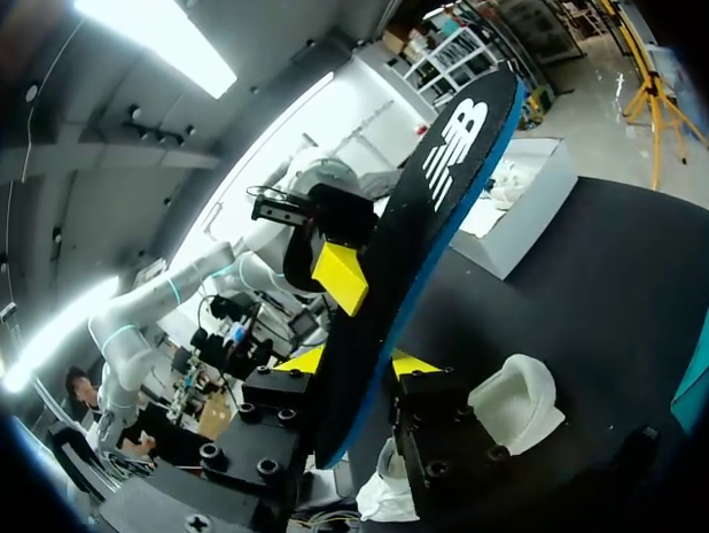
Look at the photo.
quick q: point (450,221) under 0.04 meters from the cam?
A. Yes
B. No
Answer: B.
Please compare point (496,433) and point (213,357) and say which is nearer to the camera.
A. point (496,433)
B. point (213,357)
Answer: A.
Check: point (163,262) nearer than 2 meters to camera?
A. No
B. Yes
Answer: A.
What's the z-distance of point (272,304) from the camera?
A. 1.06 meters
B. 2.14 meters
C. 4.34 meters
Answer: B.
Which has more distance from the camera: point (383,161) or point (547,371)?
A. point (383,161)
B. point (547,371)
Answer: A.
How far is point (383,161) from point (496,433)?
A. 6.18 meters
B. 4.03 meters
Answer: B.
Can you measure point (450,221) to point (272,304)?
A. 2.24 meters
B. 5.54 meters
C. 1.43 meters
D. 3.53 meters
Answer: A.
How far is point (163,262) from point (213,357)?
A. 3.33 meters
B. 1.56 meters
C. 0.73 meters
Answer: A.
